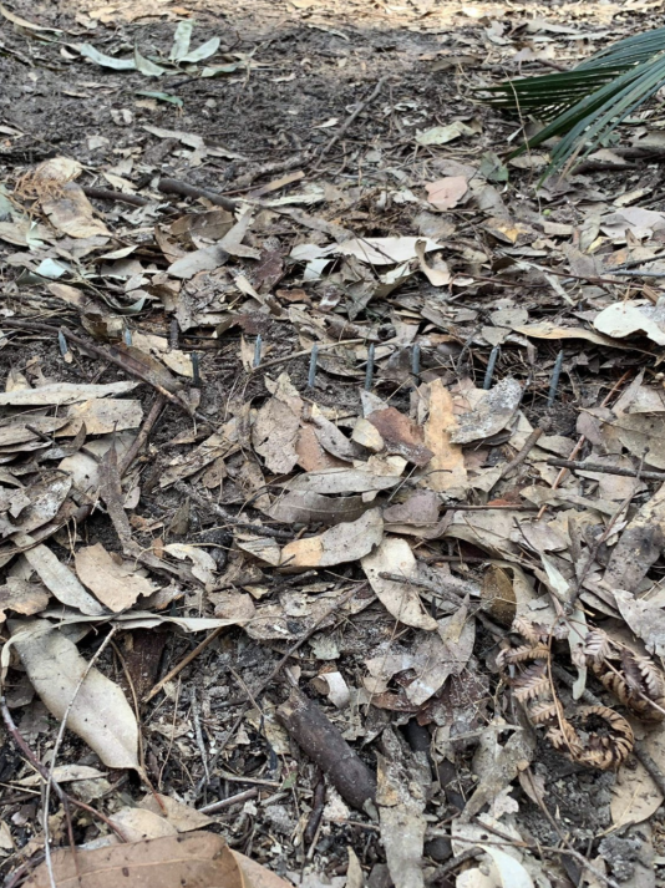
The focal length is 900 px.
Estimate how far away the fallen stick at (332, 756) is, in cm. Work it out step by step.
Edge pixels: (289, 697), (373, 798)
Real span ≈ 7.3 cm
Apparent span = √((373 − 289)² + (798 − 697)²) = 131 px
Depth = focal length × real span ÷ apparent span = 900 × 7.3 ÷ 131 = 50.2 cm
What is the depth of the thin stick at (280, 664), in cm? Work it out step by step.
Edge pixels: (361, 585), (251, 704)
Real span ≈ 9.5 cm
Apparent span = √((361 − 251)² + (704 − 585)²) = 162 px
Depth = focal length × real span ÷ apparent span = 900 × 9.5 ÷ 162 = 52.8 cm
